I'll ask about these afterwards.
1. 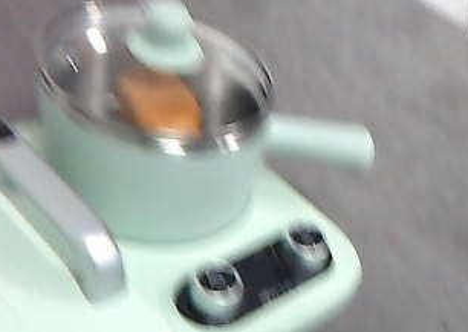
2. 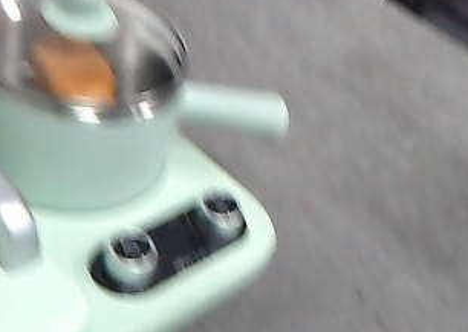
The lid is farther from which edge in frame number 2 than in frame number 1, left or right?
right
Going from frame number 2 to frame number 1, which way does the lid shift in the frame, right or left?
right
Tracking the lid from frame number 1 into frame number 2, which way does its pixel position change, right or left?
left
